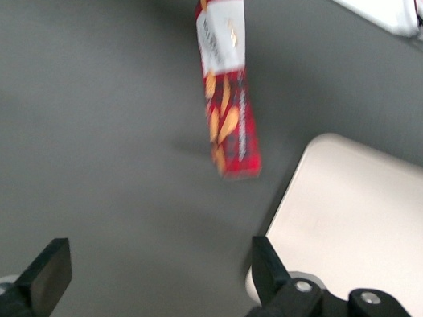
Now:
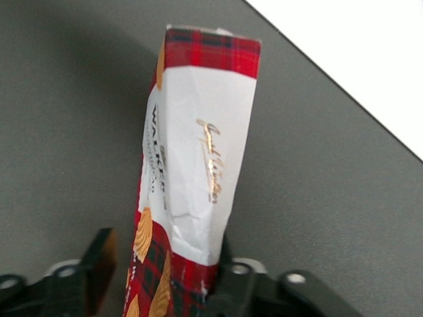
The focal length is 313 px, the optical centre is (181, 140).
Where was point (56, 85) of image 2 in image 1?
[147, 26]
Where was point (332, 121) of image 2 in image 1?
[300, 6]
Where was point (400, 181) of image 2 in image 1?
[347, 32]
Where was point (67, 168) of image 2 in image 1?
[163, 66]
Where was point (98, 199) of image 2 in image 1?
[181, 78]
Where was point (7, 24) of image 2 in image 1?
[115, 1]
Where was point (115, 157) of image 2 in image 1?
[184, 55]
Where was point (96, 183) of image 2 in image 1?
[179, 70]
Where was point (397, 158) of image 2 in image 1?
[344, 19]
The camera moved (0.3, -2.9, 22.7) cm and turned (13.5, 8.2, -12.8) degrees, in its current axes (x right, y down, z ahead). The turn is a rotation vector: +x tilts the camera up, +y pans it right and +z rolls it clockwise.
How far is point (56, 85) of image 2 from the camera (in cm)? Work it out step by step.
Same point in image 1: (147, 26)
Lens distortion: small
Corrected for the turn = (147, 26) rotated by (-13.5, -8.2, 12.8) degrees = (122, 93)
Disparity in x = 122 - 56 = 66 px
Pixels from centre = 122 - 181 = -59 px
Depth = (focal length * move right - pixels from centre * move ahead) / disparity = (313 * 0.3 - (-59) * 22.7) / 66 = (93.9 - (-1339.3)) / 66 = 1433.2 / 66 = 21.7 cm
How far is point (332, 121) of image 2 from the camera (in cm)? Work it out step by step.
Same point in image 1: (300, 6)
Lens distortion: small
Corrected for the turn = (300, 6) rotated by (-13.5, -8.2, 12.8) degrees = (262, 111)
Disparity in x = 262 - 332 = -70 px
Pixels from centre = 262 - 181 = 81 px
Depth = (focal length * move right - pixels from centre * move ahead) / disparity = (313 * 0.3 - 81 * 22.7) / (-70) = (93.9 - 1838.7) / (-70) = -1744.8 / (-70) = 24.9 cm
